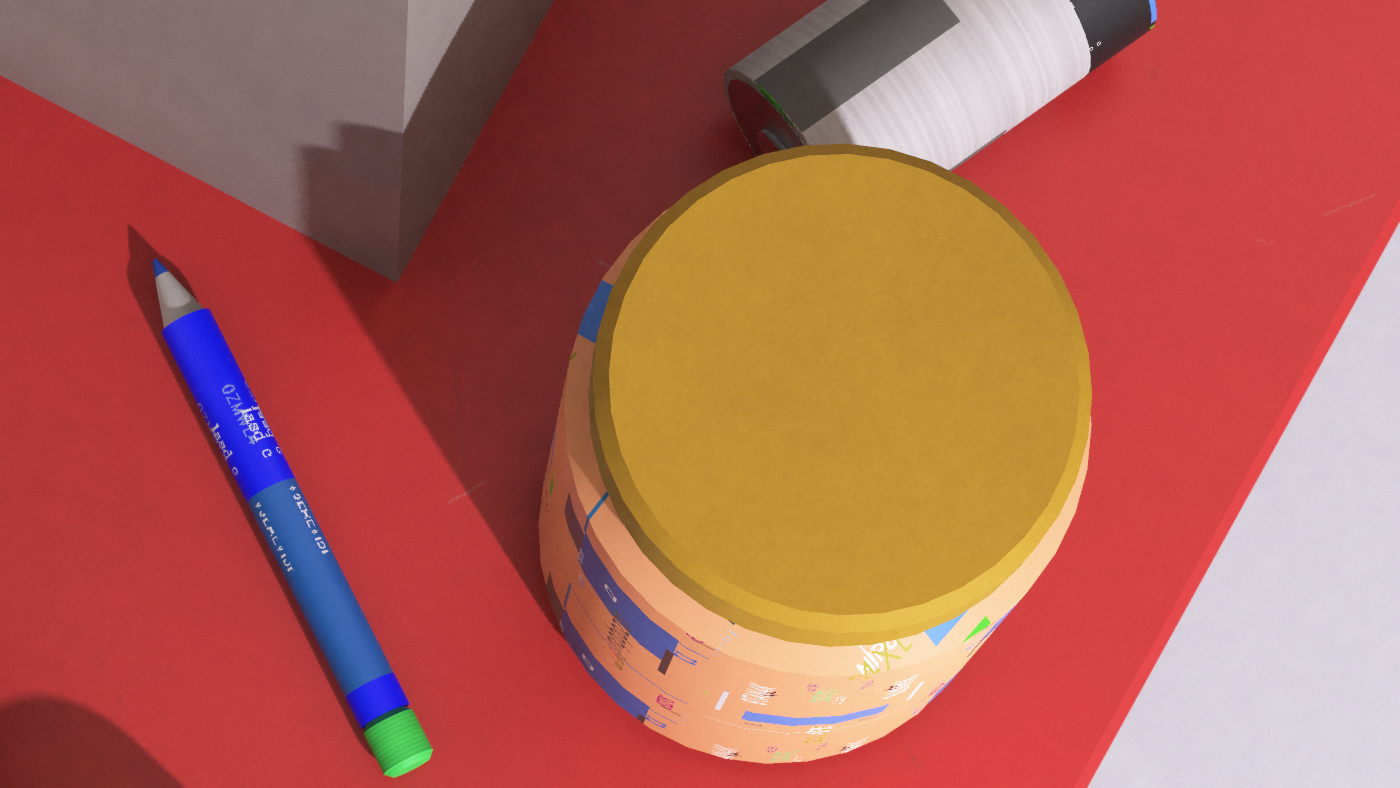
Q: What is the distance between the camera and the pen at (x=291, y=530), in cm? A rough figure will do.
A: 67 centimeters
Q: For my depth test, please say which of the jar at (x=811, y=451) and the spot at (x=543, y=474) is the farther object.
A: the spot at (x=543, y=474)
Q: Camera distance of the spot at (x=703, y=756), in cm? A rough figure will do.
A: 67 centimeters
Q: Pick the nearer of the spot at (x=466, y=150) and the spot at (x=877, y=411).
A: the spot at (x=877, y=411)
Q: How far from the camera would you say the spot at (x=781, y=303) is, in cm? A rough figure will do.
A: 58 centimeters
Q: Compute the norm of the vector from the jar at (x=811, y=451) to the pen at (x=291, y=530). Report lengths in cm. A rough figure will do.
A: 12 centimeters
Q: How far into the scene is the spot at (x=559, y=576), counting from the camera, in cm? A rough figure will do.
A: 65 centimeters
